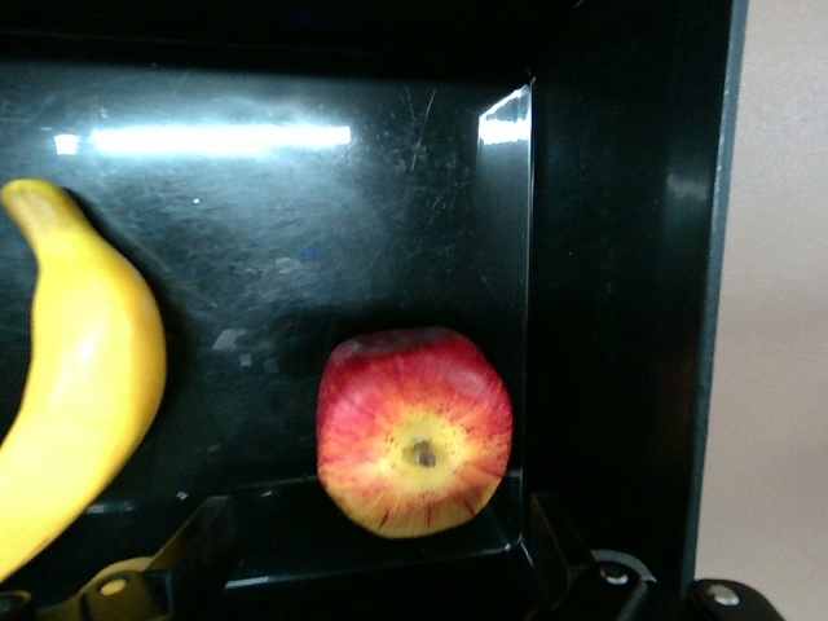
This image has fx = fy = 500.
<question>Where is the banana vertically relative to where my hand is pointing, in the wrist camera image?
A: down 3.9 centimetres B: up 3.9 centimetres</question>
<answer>B</answer>
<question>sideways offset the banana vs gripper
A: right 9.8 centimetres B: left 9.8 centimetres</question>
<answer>B</answer>
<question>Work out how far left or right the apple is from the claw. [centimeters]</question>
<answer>Right 1.0 centimetres</answer>
